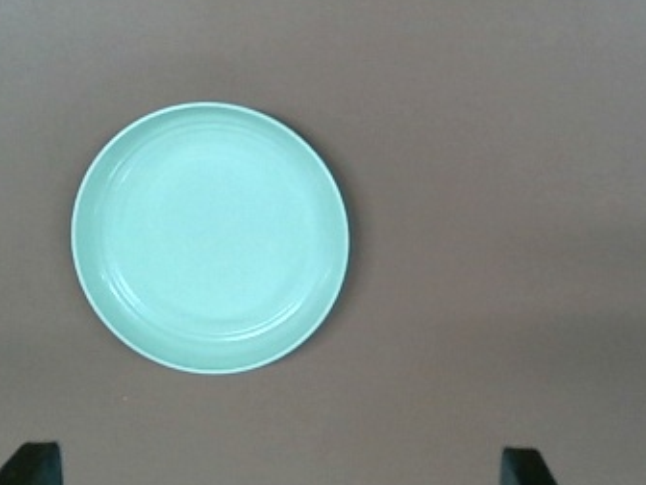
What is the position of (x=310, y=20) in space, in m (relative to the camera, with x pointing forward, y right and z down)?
(0.520, -0.009, -0.158)

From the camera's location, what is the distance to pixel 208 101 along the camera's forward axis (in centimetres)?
53.7

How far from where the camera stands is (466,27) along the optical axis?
20.34 inches

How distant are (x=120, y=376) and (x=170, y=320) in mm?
67

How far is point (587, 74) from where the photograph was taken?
520 mm

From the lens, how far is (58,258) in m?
0.569

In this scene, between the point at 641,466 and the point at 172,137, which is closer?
the point at 172,137

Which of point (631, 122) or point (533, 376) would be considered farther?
point (533, 376)

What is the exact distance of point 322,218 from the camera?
541 millimetres

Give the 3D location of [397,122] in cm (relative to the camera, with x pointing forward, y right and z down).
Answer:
(53.4, 5.4, -8.7)

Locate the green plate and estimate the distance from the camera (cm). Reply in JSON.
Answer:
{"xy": [208, 237], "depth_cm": 55.5}

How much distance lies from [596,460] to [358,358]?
204 millimetres

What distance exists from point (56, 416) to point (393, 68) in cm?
37.6

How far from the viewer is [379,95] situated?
53.0 centimetres

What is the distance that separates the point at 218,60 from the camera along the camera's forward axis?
0.530m

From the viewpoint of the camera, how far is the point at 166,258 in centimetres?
55.9

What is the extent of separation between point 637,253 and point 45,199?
1.455 ft
